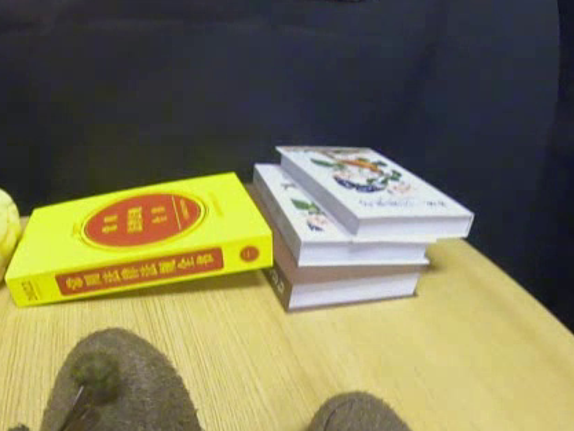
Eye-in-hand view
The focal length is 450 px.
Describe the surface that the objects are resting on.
a light wooden table
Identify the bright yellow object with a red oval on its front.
a thick book
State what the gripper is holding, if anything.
nothing
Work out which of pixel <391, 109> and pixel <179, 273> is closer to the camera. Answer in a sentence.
Pixel <179, 273> is closer.
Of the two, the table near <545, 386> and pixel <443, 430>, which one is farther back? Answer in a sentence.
The table near <545, 386> is further.
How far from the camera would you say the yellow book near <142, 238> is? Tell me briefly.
Roughly 435 millimetres from the viewpoint.
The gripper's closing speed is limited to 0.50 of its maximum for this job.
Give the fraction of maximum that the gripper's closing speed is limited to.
0.50
